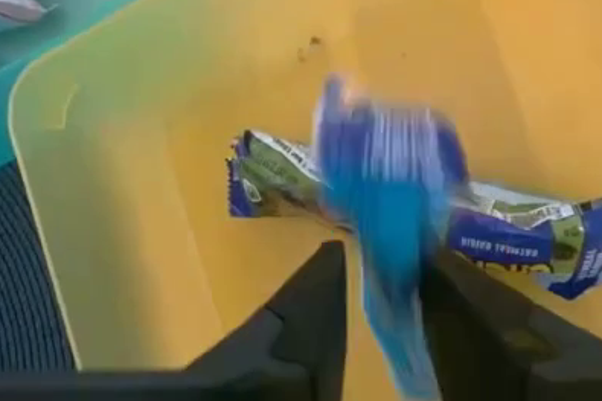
side shift to align with the blue-white bar located at 387,211: right by 1 millimeter
in-hand camera vertical offset from the gripper's centerline to the blue-white bar located at 387,211: up by 14 millimeters
range to the blue-white bar located at 387,211: 103 millimeters
